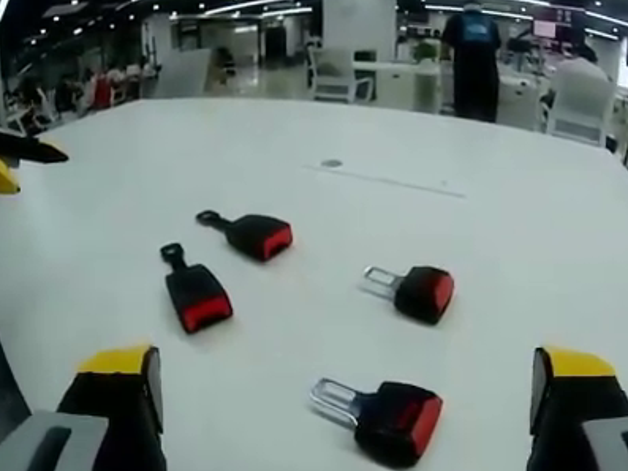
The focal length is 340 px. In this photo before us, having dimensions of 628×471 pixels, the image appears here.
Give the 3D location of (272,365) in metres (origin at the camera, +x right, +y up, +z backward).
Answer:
(-0.035, -0.108, -0.261)

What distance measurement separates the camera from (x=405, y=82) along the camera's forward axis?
2.79 m

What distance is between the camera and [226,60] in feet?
16.28

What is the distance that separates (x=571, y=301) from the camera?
288mm

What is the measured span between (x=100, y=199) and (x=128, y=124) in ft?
2.69

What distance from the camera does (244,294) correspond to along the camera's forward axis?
338mm

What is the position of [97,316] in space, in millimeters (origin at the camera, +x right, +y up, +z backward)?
(-233, -91, -298)

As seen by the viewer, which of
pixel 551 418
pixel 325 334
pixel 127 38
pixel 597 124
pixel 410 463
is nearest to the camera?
pixel 551 418

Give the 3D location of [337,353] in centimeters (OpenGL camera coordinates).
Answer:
(1.9, -10.0, -27.1)

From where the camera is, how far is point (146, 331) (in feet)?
0.95

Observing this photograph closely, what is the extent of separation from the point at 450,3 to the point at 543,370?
647.7 cm

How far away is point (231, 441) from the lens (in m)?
0.20

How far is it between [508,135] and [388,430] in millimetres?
1038

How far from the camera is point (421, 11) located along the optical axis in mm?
4799

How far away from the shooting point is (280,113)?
114.5 cm

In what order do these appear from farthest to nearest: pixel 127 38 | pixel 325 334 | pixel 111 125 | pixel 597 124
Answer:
pixel 127 38 > pixel 597 124 > pixel 111 125 > pixel 325 334

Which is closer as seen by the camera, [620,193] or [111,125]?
[620,193]

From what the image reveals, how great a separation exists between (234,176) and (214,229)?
0.686ft

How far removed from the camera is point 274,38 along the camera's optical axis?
5300 millimetres

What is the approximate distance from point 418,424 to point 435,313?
0.12 m

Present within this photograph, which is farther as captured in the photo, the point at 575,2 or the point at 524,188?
the point at 575,2

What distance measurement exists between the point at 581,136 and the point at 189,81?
2.54m
